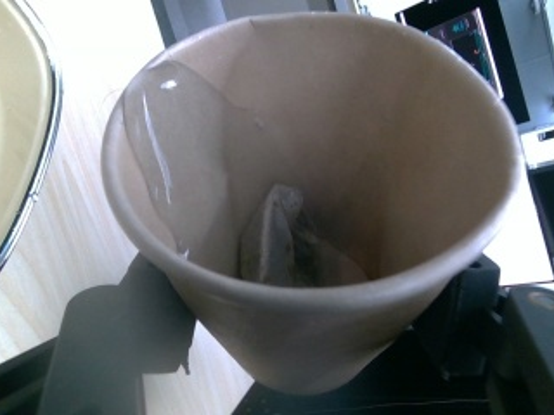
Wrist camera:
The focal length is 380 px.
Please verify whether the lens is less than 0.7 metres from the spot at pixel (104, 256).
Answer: Yes.
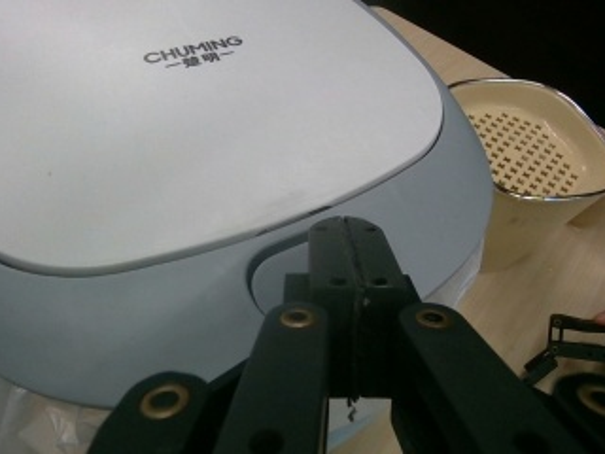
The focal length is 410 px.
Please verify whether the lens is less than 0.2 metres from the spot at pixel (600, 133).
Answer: No.
